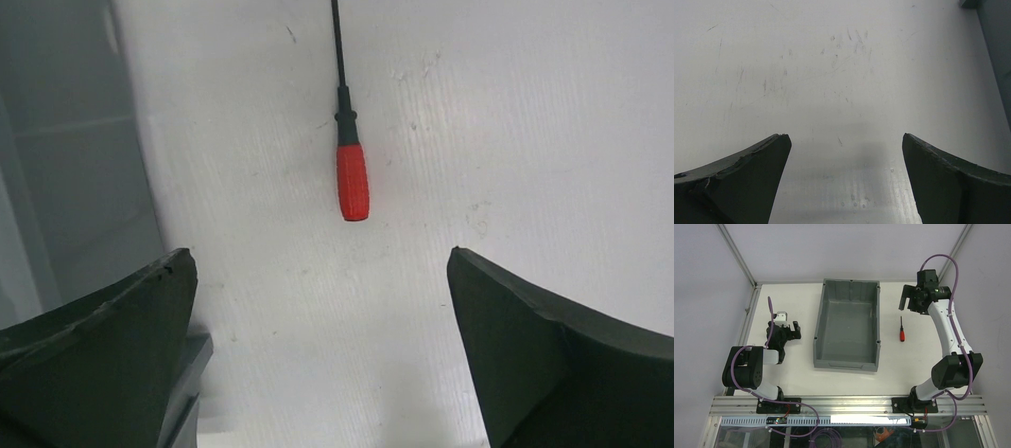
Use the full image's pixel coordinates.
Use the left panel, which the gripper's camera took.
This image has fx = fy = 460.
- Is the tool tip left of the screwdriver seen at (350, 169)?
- Yep
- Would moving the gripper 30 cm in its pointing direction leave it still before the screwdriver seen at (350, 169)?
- Nope
